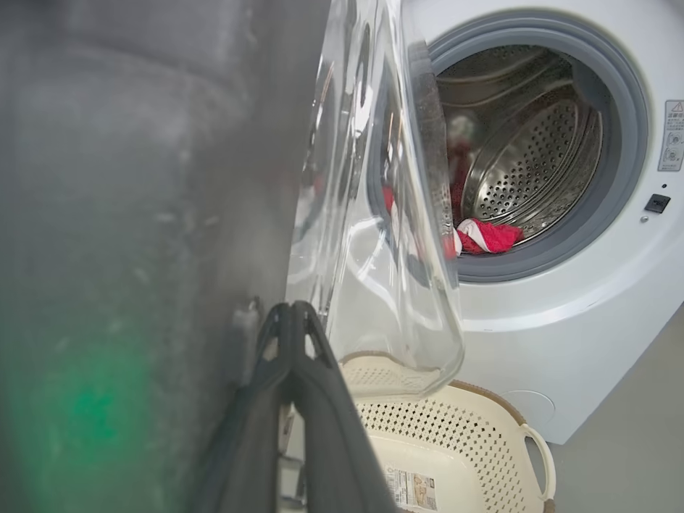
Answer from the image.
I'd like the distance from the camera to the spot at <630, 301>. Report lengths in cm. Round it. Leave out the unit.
49
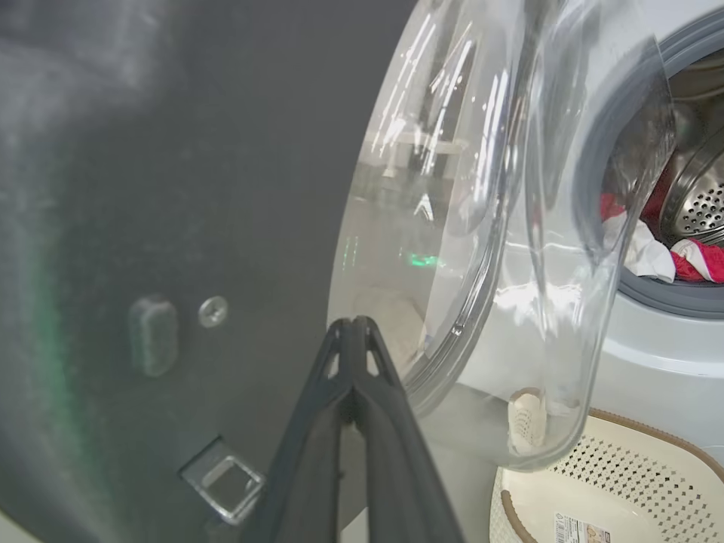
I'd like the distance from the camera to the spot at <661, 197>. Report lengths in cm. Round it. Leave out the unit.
63
